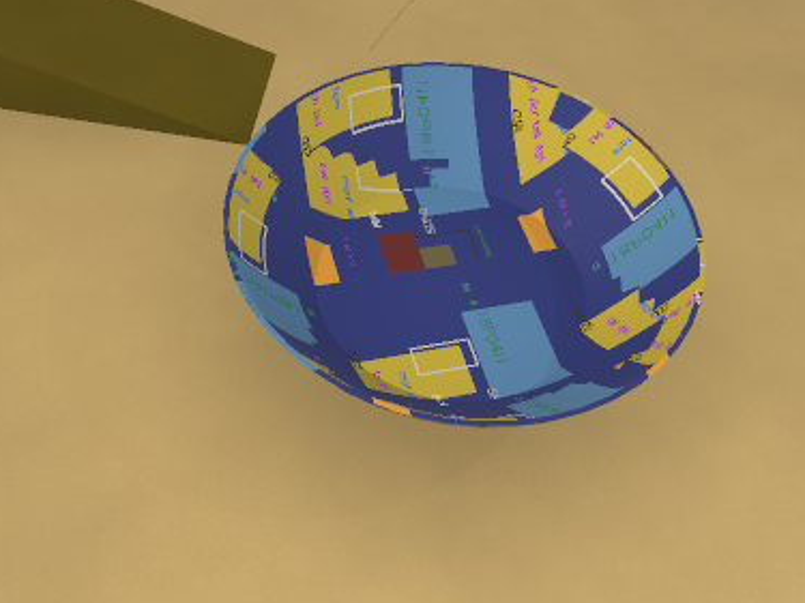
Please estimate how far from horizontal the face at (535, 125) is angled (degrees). 51
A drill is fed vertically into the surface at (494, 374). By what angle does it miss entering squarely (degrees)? 0
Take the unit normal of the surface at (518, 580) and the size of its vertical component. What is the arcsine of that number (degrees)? 90
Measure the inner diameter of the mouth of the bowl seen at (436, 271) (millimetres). 121
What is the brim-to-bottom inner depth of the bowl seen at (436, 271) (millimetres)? 28
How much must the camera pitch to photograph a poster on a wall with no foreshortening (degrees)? 52
